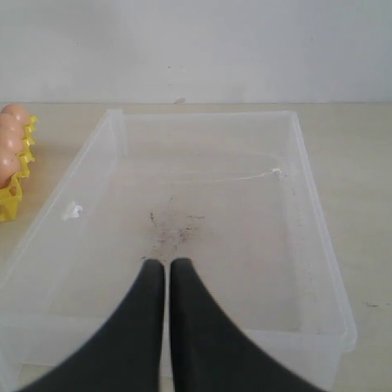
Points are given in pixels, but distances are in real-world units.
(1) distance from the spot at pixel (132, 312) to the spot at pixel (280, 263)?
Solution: The distance is about 0.303 meters.
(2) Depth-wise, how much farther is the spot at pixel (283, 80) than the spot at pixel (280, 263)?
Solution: It's 0.261 meters farther away.
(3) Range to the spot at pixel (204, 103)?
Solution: 0.689 meters from the camera.
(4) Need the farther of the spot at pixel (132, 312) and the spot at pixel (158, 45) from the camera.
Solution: The spot at pixel (158, 45) is more distant.
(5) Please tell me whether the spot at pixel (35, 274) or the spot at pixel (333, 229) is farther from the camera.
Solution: The spot at pixel (333, 229), it's more distant.
